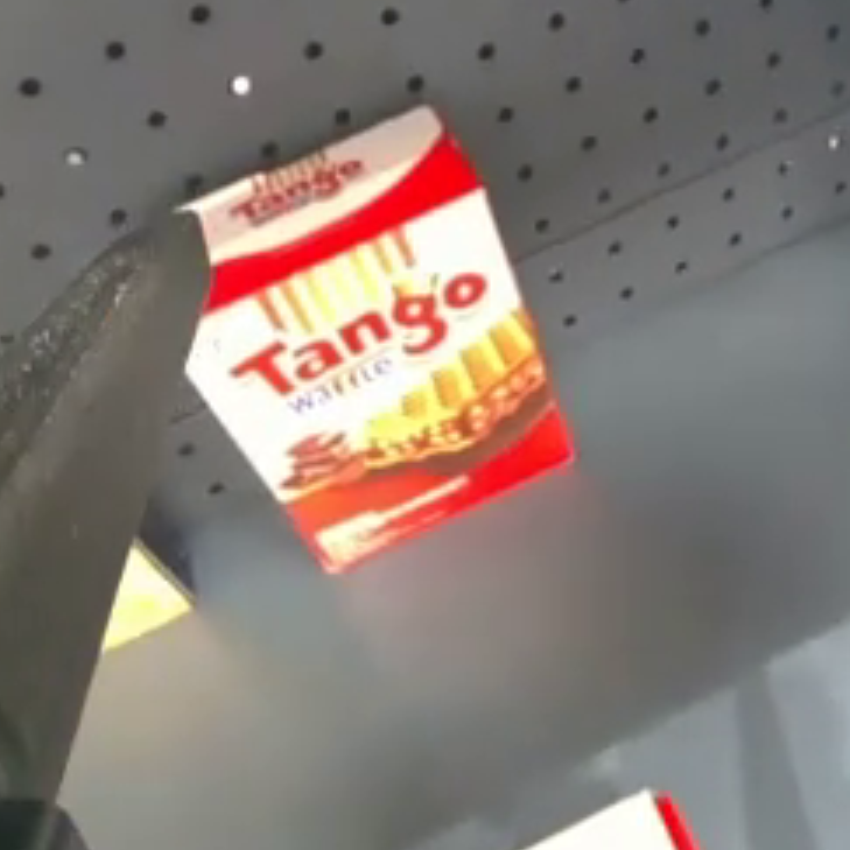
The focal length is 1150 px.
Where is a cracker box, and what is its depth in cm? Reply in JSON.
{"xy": [362, 362], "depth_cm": 35.5}
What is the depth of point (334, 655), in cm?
39.6
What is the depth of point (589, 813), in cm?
34.2
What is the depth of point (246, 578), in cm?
42.7
